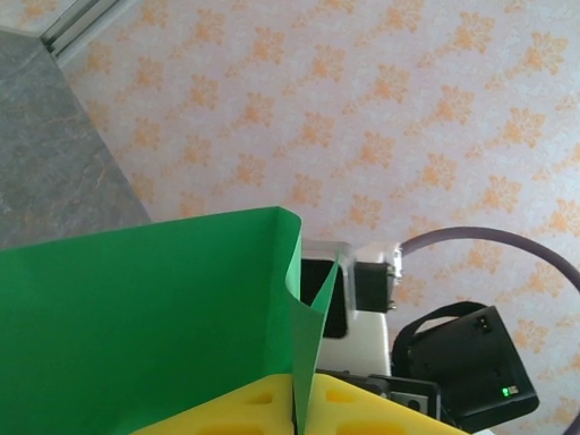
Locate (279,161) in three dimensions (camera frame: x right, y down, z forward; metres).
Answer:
(-0.017, -0.087, 0.696)

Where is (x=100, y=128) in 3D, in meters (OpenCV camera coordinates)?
(-0.322, -0.151, 0.760)

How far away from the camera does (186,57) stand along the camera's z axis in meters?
0.697

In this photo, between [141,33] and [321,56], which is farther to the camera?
[141,33]

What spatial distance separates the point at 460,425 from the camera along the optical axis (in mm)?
259

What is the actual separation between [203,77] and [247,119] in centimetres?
9.5

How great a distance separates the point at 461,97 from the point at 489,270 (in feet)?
0.823

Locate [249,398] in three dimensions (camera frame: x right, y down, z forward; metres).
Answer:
(-0.007, 0.032, 0.077)

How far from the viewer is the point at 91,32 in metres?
0.717

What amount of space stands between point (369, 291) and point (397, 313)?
1.700 ft

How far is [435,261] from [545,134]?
22.8 cm

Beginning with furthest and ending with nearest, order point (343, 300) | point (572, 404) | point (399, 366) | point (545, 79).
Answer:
point (572, 404) > point (545, 79) > point (399, 366) > point (343, 300)

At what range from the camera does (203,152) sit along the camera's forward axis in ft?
2.376

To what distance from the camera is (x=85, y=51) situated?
73.7cm

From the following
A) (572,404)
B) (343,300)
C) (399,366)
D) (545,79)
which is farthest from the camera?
(572,404)

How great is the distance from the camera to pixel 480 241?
0.643 m

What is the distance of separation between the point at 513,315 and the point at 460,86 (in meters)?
0.343

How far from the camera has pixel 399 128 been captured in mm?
641

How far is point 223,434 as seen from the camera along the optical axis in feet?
0.228

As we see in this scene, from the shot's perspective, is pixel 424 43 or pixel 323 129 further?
pixel 323 129

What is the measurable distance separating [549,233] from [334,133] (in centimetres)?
33.8

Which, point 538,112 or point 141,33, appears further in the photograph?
point 141,33

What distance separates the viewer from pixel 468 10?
58.7 cm
